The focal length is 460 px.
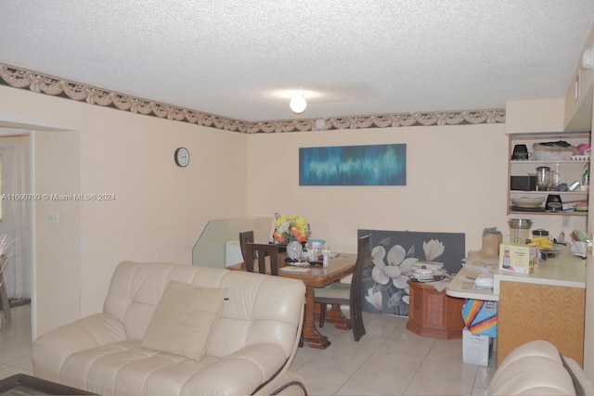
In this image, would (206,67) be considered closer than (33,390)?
No

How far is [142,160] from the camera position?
4.70 meters

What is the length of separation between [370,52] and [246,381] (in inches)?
86.1

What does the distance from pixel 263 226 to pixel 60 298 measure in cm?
266

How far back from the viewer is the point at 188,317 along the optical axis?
2854 mm

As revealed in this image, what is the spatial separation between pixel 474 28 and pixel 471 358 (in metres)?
2.67

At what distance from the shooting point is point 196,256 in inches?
206

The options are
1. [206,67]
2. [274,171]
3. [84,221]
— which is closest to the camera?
[206,67]

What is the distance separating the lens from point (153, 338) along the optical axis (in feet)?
9.47

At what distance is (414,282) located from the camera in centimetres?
482

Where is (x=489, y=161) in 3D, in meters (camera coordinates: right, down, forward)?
(2.15, -0.40, 5.11)

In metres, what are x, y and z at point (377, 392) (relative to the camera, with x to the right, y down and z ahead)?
(0.58, 1.42, 3.32)

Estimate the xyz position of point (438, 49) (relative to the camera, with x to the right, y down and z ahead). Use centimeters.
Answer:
(93, -97, 300)

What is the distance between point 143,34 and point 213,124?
298cm

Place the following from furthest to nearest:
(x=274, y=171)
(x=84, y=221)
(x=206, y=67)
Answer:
(x=274, y=171) > (x=84, y=221) > (x=206, y=67)

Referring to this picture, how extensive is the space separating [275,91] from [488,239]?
2.57 meters

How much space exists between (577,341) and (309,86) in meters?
2.85

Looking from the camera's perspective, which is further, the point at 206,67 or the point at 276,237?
the point at 276,237

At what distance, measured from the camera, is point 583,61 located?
2518mm

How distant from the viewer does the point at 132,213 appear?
4.59 meters

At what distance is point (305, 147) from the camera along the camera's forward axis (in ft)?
19.9

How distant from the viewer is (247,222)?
5.99 m

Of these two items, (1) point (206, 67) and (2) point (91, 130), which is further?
(2) point (91, 130)
